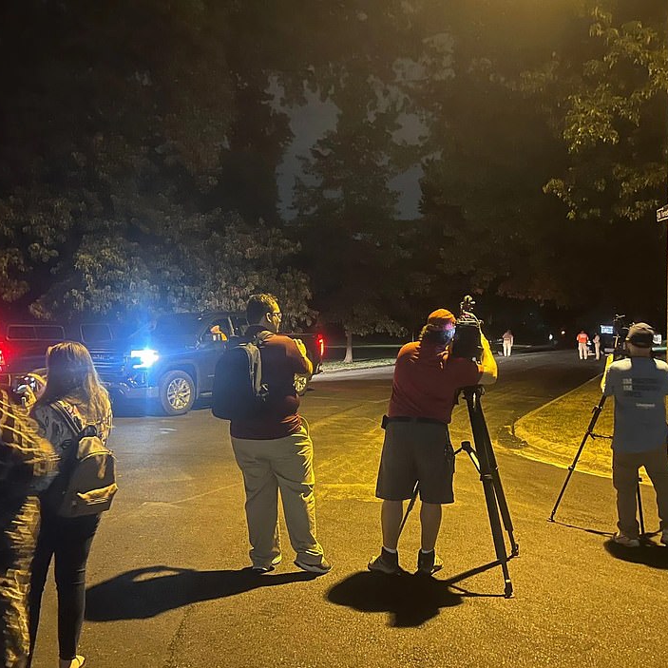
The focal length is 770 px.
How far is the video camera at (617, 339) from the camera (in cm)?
637.1
